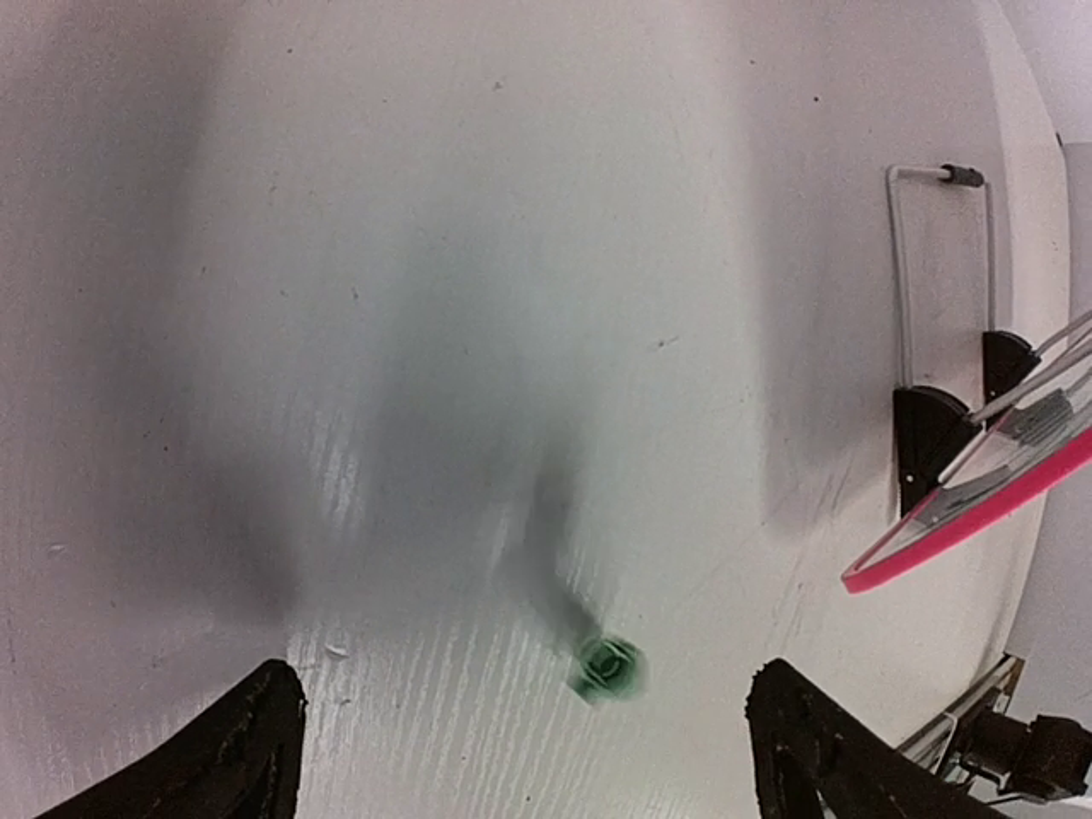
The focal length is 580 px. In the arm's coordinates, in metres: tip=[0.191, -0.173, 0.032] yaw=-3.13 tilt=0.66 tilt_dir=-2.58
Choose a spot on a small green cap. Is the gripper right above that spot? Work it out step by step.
Small green cap: at (606, 666)
Where the gripper would land: (446, 615)
Gap right in the image ~ 0.046 m
Gap up in the image ~ -0.029 m
Image right, in the arm's axes = (cos(yaw), sin(yaw)) = (cos(-3.13), sin(-3.13)) = (-1.000, -0.012)
Image up, in the arm's axes = (-sin(yaw), cos(yaw)) = (0.012, -1.000)
Move = gap right * image right + gap up * image up = 0.046 * (-1.000, -0.012) + (-0.029) * (0.012, -1.000) = (-0.046, 0.028) m
Goal = tip + move = (0.191, -0.173) + (-0.046, 0.028) = (0.145, -0.145) m
Length of the move = sqrt((-0.046)**2 + 0.028**2) = 0.054 m
Lined up (within 0.02 m)? 0.054 >= 0.02, so no
